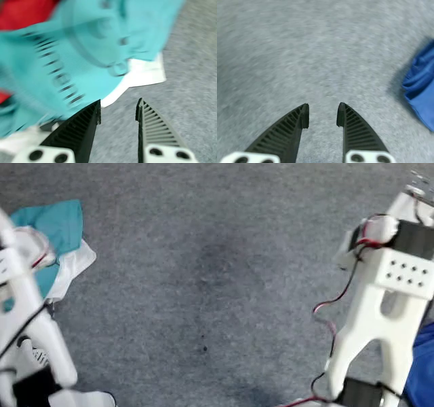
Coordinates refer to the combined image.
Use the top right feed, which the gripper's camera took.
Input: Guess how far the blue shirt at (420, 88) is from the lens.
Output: The camera's distance to the blue shirt at (420, 88) comes out to 227 millimetres.
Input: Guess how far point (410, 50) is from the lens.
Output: The camera's distance to point (410, 50) comes out to 253 millimetres.
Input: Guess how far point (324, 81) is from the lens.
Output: The camera's distance to point (324, 81) comes out to 270 millimetres.
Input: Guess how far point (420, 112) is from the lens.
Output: The camera's distance to point (420, 112) comes out to 238 millimetres.
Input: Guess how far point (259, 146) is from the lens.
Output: The camera's distance to point (259, 146) comes out to 82 millimetres.
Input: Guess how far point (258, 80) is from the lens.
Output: The camera's distance to point (258, 80) comes out to 280 millimetres.
